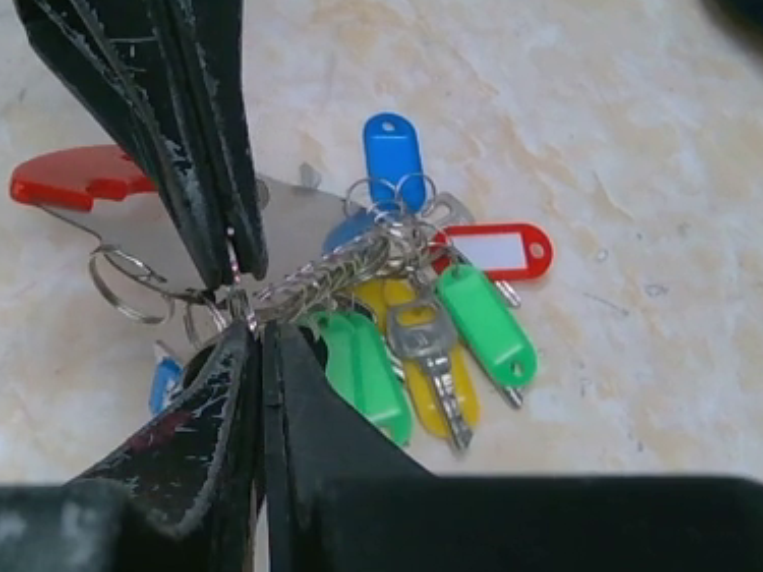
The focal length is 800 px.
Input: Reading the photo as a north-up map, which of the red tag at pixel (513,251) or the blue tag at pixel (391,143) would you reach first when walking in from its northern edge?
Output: The blue tag.
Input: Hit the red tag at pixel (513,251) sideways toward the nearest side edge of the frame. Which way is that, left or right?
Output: Right.
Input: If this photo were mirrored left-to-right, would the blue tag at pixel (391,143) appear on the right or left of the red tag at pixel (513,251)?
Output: Right.
